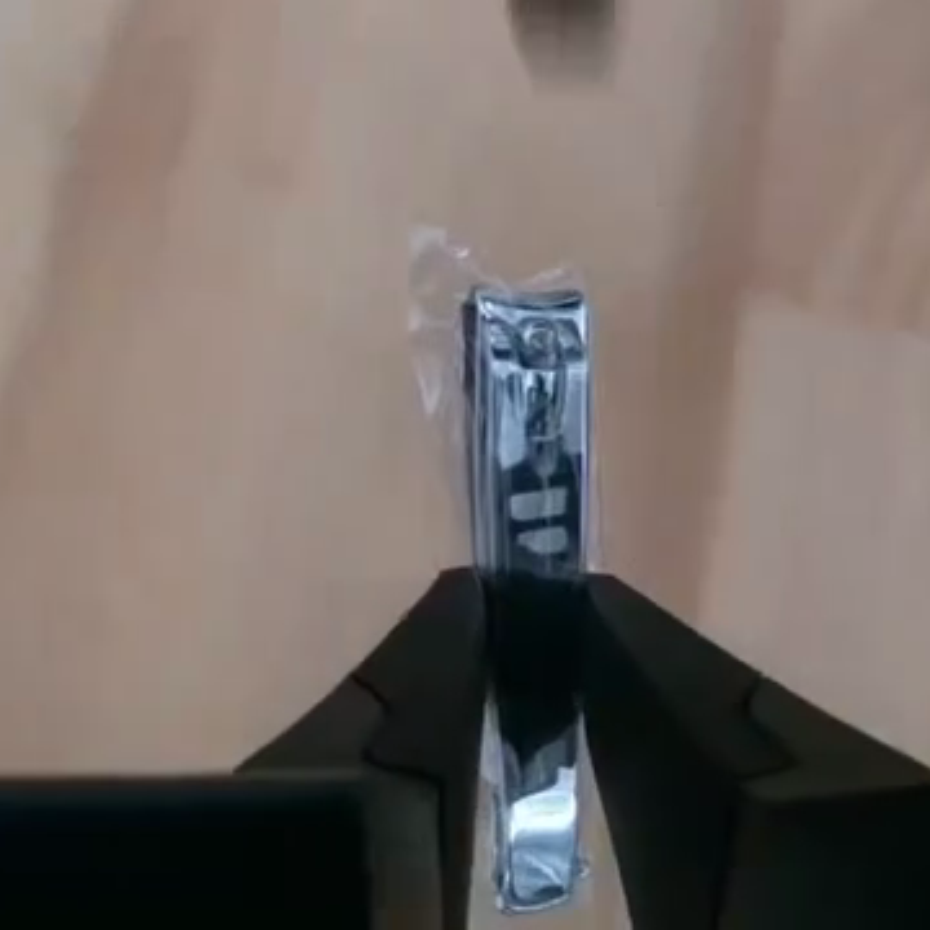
- What is the vertical displacement of the small metal nail clipper @ 525,443 from the gripper axis in the gripper's own frame? In centimeters, please. Use signs: + is up.
= +2.5
- What's the horizontal offset of the small metal nail clipper @ 525,443 from the tool tip in this view? In centimeters, please. Use signs: + is right.
= -0.2
